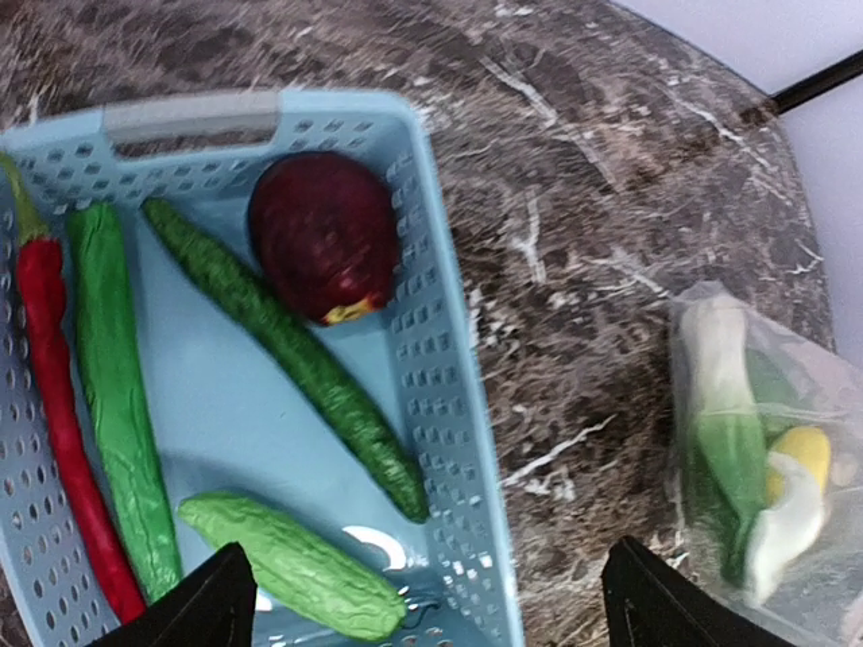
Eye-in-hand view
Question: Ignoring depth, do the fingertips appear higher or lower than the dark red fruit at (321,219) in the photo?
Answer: Lower

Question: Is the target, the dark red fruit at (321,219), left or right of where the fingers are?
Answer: Left

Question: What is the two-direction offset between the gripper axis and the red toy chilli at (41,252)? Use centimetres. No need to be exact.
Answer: 17cm to the left, 5cm up

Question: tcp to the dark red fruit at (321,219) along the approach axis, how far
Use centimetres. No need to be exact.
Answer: 13cm

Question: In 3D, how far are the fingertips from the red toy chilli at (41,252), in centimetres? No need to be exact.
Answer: 20cm

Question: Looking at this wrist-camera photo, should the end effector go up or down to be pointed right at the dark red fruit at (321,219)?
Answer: Up

